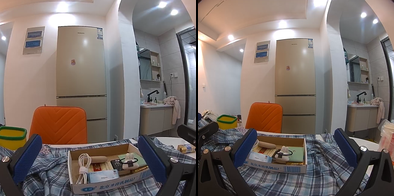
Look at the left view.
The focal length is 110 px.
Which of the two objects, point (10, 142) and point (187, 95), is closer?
point (10, 142)

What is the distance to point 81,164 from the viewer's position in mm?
273

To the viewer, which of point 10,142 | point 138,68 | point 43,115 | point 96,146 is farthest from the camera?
point 138,68

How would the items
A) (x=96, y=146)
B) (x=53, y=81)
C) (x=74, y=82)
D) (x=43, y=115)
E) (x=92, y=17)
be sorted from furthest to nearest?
(x=92, y=17), (x=53, y=81), (x=74, y=82), (x=43, y=115), (x=96, y=146)

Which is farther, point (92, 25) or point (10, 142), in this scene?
point (92, 25)

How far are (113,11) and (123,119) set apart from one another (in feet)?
5.39

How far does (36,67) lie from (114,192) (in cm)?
173.6

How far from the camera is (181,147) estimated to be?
35.2cm

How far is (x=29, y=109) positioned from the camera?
145.7cm

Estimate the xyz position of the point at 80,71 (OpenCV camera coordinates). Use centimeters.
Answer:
(-17.9, -27.1, 114.7)

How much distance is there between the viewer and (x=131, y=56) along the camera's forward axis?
139.9cm

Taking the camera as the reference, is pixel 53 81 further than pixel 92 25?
No

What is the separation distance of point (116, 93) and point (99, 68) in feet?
1.67

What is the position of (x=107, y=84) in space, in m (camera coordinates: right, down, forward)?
(0.154, -0.205, 1.796)

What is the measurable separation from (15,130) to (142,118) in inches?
60.27

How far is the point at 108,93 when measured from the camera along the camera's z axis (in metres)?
1.80

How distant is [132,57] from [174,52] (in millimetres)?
1165

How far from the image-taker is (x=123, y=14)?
1.34m

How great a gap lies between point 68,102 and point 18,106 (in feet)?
3.12

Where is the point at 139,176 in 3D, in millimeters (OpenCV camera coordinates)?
(115, 206, 236)

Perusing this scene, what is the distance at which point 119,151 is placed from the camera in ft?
1.36

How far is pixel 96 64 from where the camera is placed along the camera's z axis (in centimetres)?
119.6

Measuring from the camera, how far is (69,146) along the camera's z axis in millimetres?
495
